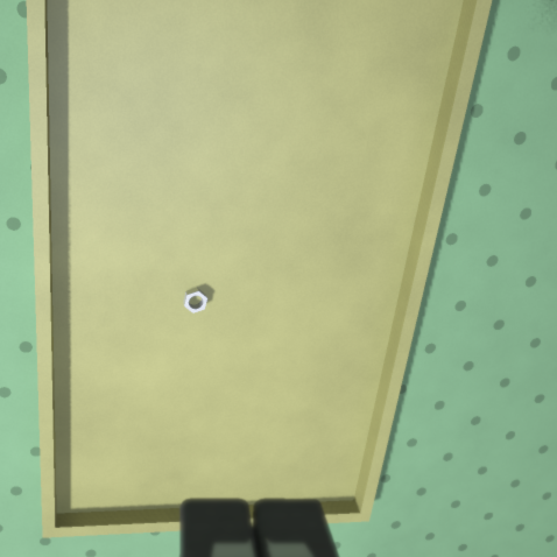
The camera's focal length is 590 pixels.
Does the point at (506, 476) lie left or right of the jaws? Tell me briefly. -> From what I can see, right.
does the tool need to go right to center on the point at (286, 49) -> yes
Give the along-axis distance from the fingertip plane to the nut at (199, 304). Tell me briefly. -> Around 7.6 inches to go.
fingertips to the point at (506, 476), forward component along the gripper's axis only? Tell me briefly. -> About 9.2 inches along the axis.
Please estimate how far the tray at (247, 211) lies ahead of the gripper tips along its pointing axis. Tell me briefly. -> 7.6 inches.
